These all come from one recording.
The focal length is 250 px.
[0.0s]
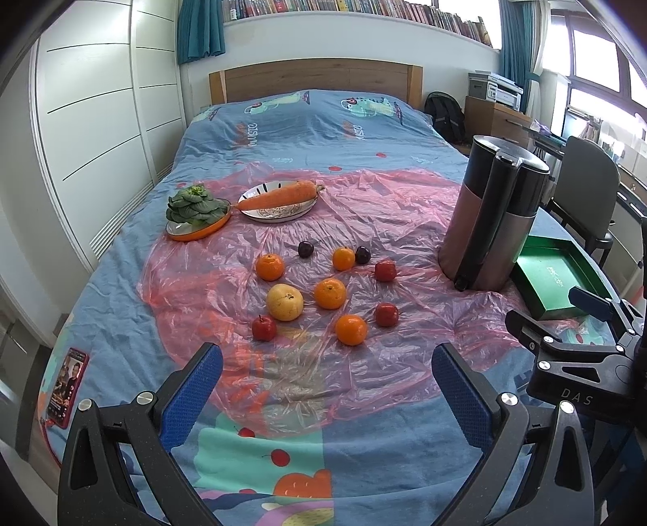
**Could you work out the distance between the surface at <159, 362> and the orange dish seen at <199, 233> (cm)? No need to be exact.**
About 29 centimeters.

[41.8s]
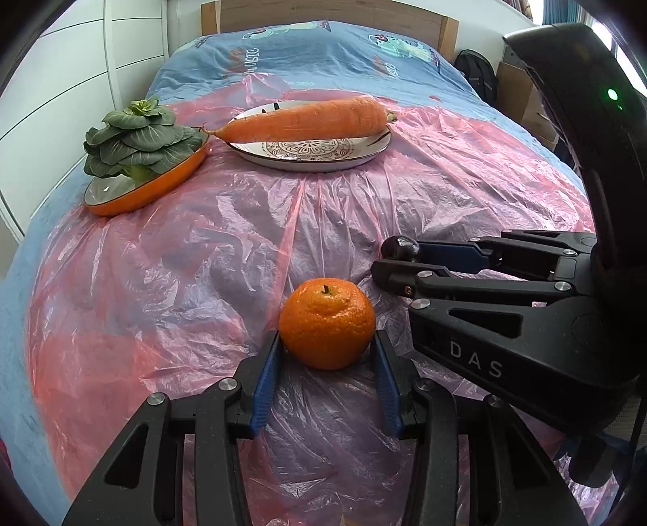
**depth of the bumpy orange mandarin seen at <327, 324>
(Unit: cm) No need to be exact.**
10 centimeters.

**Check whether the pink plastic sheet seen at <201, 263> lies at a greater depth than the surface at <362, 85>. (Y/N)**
N.

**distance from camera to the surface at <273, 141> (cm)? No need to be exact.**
Roughly 22 centimeters.

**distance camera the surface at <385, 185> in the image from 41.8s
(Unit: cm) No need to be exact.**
Its depth is about 19 centimeters.

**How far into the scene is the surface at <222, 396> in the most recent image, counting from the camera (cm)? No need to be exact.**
Estimated at 7 centimeters.

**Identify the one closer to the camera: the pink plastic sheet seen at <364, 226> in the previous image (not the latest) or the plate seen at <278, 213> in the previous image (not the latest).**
The pink plastic sheet, I think.

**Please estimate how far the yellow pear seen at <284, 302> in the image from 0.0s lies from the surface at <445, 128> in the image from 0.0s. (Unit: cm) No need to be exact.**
185 centimeters

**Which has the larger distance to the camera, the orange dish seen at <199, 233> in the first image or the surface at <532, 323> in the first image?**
The orange dish seen at <199, 233> in the first image is further away.

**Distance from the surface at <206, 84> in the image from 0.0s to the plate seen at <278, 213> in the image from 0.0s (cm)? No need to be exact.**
Close to 167 centimeters.

